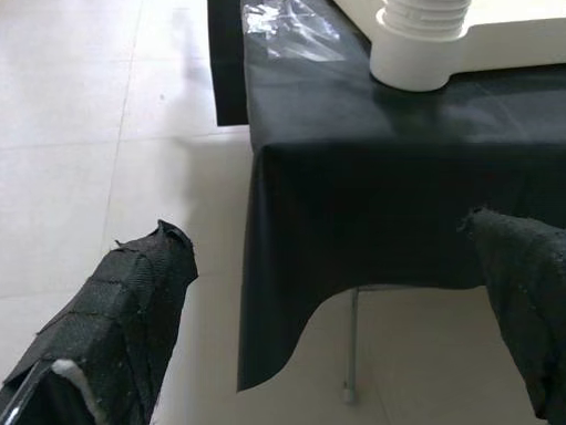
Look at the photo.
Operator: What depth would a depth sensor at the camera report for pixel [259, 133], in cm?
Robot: It's roughly 28.9 centimetres from the lens.
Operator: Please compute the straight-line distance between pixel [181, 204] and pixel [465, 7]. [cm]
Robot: Straight line: 101.5 centimetres.
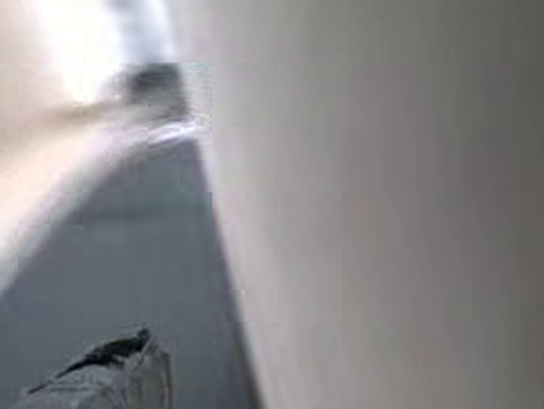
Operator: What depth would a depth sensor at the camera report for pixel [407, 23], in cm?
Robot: It's roughly 5.0 centimetres from the lens.
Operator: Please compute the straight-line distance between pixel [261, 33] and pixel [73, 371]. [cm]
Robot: Straight line: 4.8 centimetres.
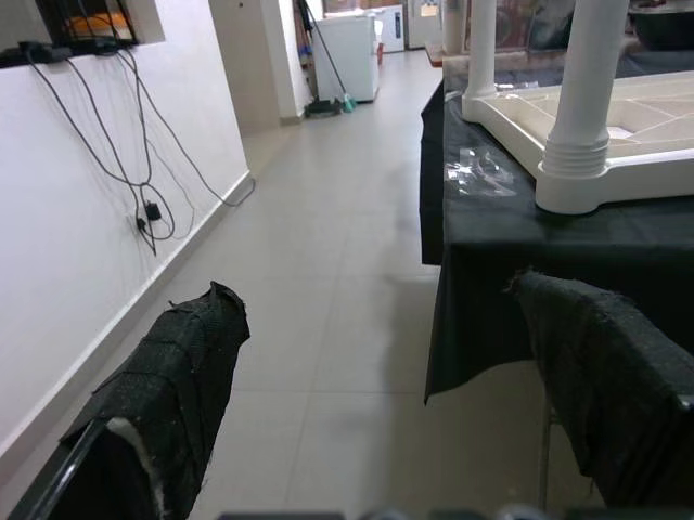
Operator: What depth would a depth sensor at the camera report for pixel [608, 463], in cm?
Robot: It's roughly 7.2 centimetres from the lens.
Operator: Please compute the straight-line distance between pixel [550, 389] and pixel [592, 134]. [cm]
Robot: Straight line: 35.3 centimetres.
